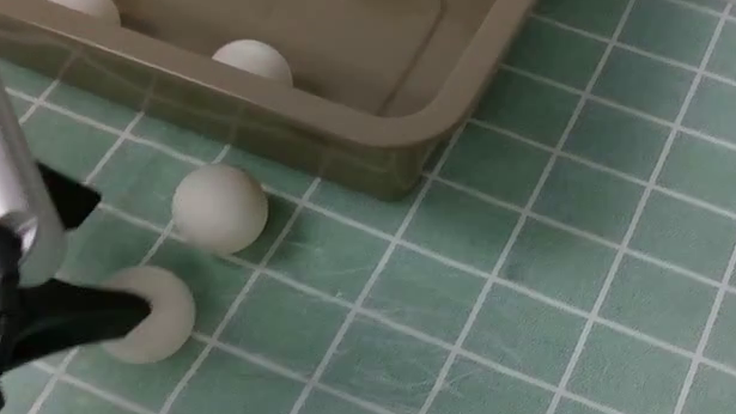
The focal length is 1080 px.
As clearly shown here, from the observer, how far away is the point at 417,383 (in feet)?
1.49

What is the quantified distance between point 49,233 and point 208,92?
0.454 feet

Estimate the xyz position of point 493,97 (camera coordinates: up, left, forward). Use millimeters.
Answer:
(55, -63, 539)

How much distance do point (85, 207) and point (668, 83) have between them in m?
0.28

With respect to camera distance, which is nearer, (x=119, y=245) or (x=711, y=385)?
(x=711, y=385)

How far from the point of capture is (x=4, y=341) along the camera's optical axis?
307 millimetres

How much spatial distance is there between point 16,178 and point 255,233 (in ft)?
0.61

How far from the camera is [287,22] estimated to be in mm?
572

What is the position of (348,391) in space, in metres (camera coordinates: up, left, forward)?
(-0.077, 0.008, 0.453)

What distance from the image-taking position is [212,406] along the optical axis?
45.3cm

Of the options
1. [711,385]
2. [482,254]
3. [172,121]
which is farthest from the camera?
[172,121]

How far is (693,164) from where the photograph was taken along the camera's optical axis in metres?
0.51

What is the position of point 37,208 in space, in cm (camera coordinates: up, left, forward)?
(-0.1, 8.8, 30.4)

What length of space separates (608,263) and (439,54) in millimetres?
146

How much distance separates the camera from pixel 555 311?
0.47 meters

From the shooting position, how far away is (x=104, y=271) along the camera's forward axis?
0.49 metres

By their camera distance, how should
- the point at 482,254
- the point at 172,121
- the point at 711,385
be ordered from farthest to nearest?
1. the point at 172,121
2. the point at 482,254
3. the point at 711,385

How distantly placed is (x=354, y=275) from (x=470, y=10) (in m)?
0.17

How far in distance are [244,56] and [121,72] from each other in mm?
55

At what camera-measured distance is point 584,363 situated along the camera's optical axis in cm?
45.4

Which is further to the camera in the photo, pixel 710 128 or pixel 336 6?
pixel 336 6

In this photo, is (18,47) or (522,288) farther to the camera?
(18,47)

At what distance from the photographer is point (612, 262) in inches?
18.94
